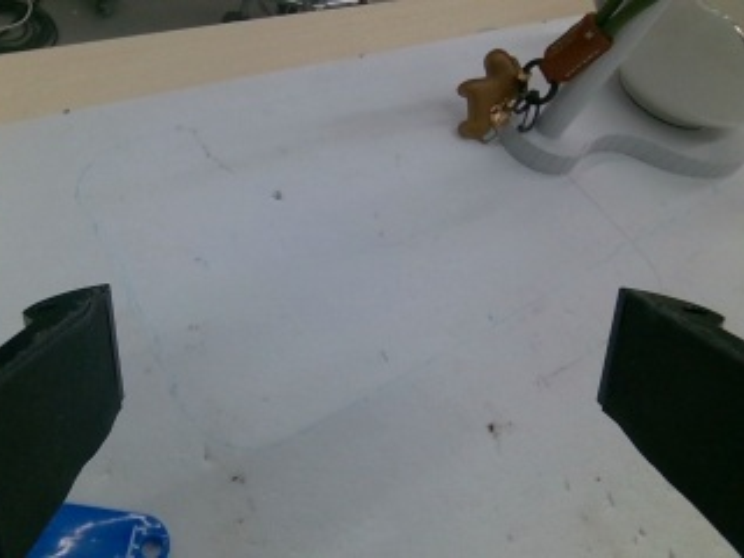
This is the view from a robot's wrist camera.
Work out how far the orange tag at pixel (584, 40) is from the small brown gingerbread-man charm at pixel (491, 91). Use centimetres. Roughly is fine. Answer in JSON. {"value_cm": 6}
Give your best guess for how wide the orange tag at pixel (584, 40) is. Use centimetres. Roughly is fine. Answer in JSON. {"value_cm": 2}
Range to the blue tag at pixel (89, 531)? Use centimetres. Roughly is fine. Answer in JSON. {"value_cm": 17}
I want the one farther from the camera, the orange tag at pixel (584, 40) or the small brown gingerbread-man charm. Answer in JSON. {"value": "small brown gingerbread-man charm"}
